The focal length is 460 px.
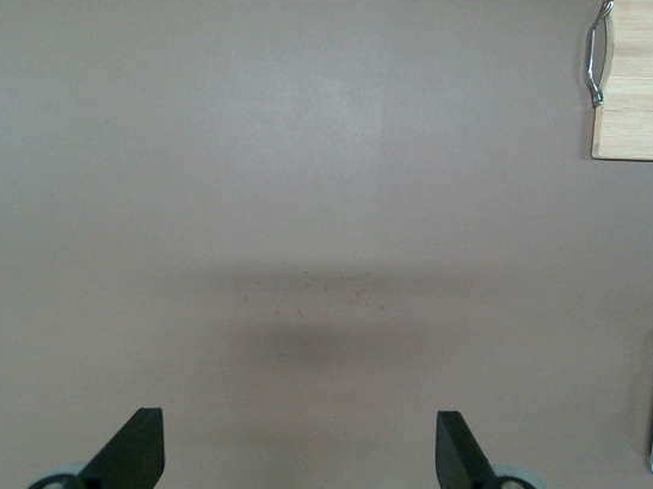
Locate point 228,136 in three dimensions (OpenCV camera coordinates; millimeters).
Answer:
(-117, -129, 555)

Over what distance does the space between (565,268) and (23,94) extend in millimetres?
691

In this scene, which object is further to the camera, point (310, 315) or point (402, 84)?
point (310, 315)

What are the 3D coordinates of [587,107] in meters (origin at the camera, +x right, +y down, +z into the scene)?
(0.307, -0.161, 0.537)

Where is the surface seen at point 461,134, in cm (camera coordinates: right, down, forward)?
(16.0, -13.1, 54.6)

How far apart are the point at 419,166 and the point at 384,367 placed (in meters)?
0.257

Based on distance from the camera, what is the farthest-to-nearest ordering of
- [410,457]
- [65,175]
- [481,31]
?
1. [410,457]
2. [65,175]
3. [481,31]

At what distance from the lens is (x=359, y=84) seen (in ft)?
1.776

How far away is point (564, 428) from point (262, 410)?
39.4 cm

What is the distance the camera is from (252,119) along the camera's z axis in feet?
1.808

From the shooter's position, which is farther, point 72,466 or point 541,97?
point 72,466

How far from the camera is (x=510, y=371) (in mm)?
585

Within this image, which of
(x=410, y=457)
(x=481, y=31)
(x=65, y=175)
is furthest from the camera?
(x=410, y=457)

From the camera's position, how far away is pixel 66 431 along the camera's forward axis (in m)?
0.616

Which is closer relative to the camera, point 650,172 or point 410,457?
point 650,172

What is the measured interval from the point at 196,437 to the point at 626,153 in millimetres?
641

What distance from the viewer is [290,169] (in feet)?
1.832

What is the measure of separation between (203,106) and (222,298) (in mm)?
235

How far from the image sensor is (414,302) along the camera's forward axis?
22.70 inches

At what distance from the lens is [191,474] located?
61.9cm

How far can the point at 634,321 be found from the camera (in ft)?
1.872

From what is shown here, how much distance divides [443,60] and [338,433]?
483 mm

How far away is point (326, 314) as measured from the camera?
0.582 metres
